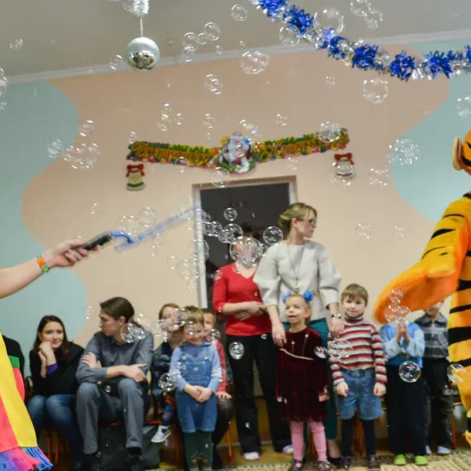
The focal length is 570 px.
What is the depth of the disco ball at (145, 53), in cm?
270.7
